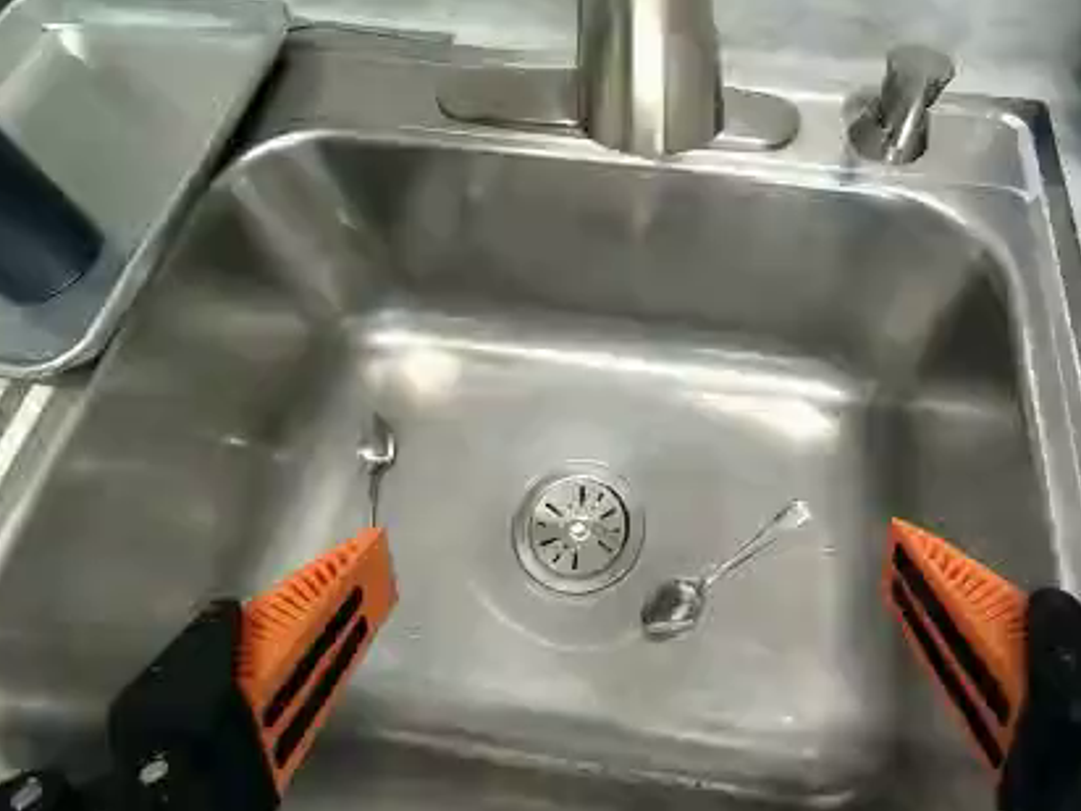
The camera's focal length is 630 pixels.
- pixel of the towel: no towel in this image
- the drain breadth: 0.107 meters
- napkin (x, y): not visible
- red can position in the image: red can not found
